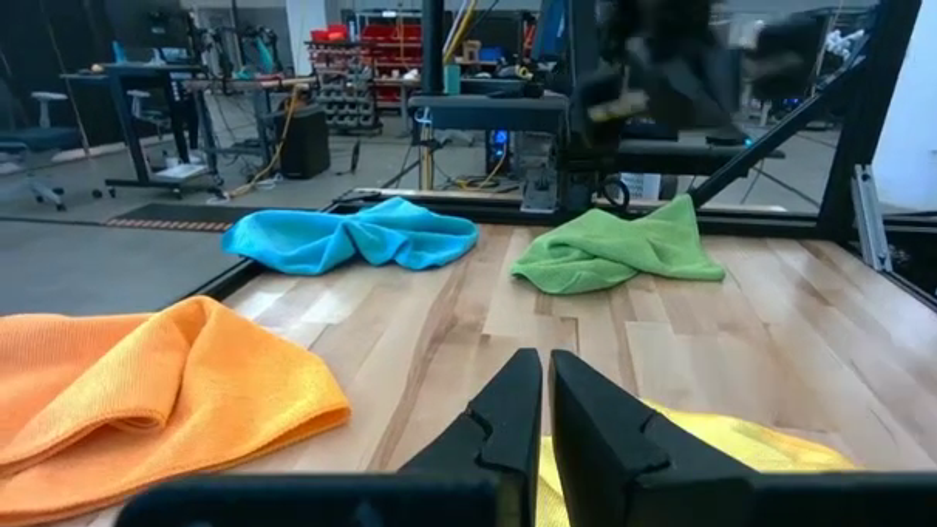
gripper needs to avoid the orange towel at [163, 394] — move left or right? -> right
Looking at the frame, which way is the small darker green microfiber towel at [603, 248] from the orange towel at [163, 394], up or down? -> up
Which horizontal direction does the small darker green microfiber towel at [603, 248] take toward the orange towel at [163, 394] in this image, right or left? -> left
depth check: moving the orange towel at [163, 394] to the small darker green microfiber towel at [603, 248], does it go closer to the camera or farther from it? -> farther
